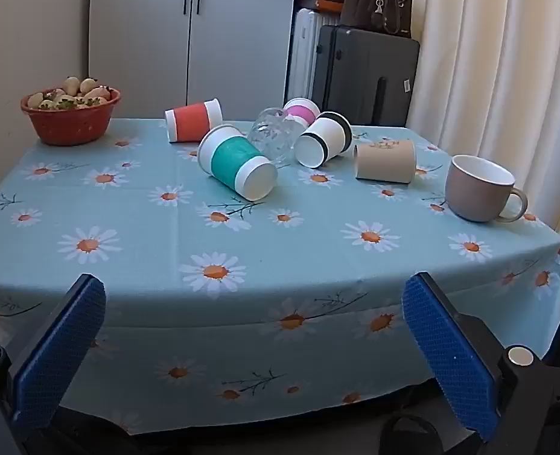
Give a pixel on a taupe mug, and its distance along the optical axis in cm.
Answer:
(481,189), 44.2 cm

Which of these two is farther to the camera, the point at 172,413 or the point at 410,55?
the point at 410,55

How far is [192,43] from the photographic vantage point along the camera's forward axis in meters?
1.610

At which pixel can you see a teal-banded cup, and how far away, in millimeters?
(237,162), 447 millimeters

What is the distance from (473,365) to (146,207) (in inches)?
15.92

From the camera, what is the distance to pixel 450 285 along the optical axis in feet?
1.295

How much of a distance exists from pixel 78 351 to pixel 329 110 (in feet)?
5.061

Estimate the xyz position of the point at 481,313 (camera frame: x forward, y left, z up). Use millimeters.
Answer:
(451, -275, -125)

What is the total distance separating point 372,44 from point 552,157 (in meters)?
0.832

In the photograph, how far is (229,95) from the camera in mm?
1800

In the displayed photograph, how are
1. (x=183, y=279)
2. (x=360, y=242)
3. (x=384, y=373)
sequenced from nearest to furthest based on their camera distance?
(x=183, y=279) < (x=360, y=242) < (x=384, y=373)

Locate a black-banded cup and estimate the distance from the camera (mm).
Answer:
[323,139], 560 mm

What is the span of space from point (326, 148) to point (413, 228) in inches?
7.49

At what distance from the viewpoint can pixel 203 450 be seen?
1.842 feet

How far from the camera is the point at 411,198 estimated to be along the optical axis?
1.732ft

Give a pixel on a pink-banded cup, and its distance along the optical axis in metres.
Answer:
(302, 112), 0.647 metres

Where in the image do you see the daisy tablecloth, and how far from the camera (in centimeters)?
[134, 218], 39.9 centimeters

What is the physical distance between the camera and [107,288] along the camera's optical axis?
299mm

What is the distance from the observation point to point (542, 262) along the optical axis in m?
0.452

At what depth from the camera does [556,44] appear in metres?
0.760

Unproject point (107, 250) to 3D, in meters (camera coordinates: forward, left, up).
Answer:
(0.341, 0.169, -0.027)

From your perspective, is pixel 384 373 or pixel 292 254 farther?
pixel 384 373

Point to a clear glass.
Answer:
(271,134)
